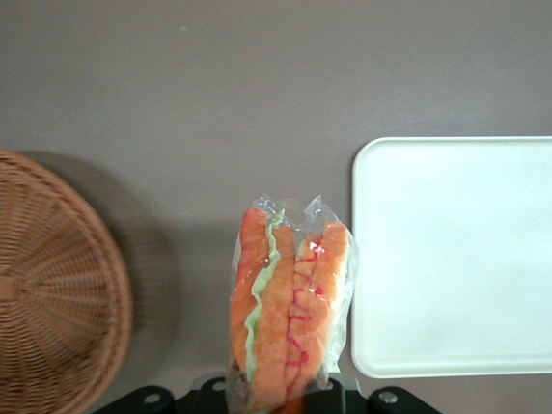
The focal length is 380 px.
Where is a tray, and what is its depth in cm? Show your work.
Pixel: (492, 252)
Edges: (483, 137), (485, 375)
Size in the image = √((485 - 483)² + (375 - 137)²) = 238 px
Physical size ≈ 26.9 cm
Distance from the camera = focal length × physical size / size in the image = 380 × 26.9 / 238 = 42.9 cm
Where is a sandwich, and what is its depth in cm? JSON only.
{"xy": [287, 305], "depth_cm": 12.7}
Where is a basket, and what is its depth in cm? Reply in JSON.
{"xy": [47, 309], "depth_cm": 39.4}
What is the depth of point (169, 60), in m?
0.372
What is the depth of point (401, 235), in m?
0.404
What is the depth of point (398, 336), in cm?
42.3
